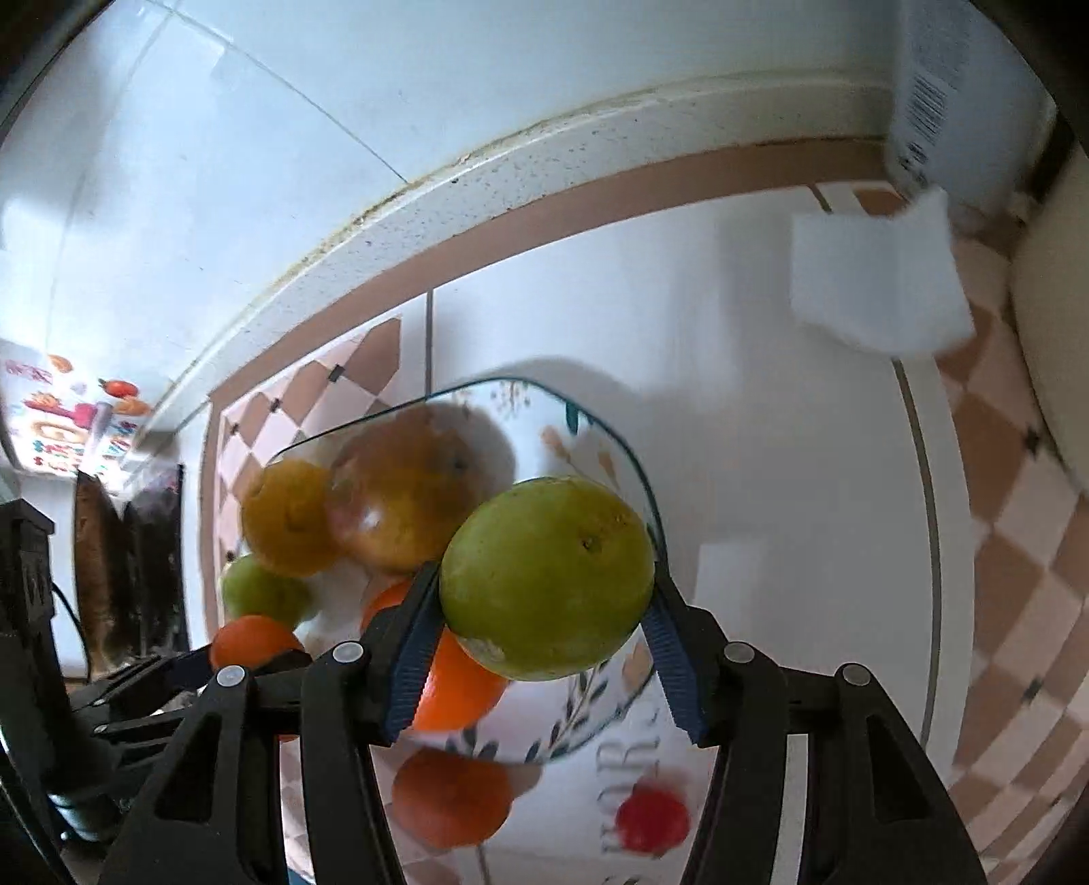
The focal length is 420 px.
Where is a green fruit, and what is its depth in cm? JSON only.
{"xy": [546, 585], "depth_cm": 9.0}
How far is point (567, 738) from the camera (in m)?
0.14
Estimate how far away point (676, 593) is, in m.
0.10
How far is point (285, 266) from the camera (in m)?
0.24
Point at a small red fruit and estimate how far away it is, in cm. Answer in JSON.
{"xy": [648, 815], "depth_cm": 12.1}
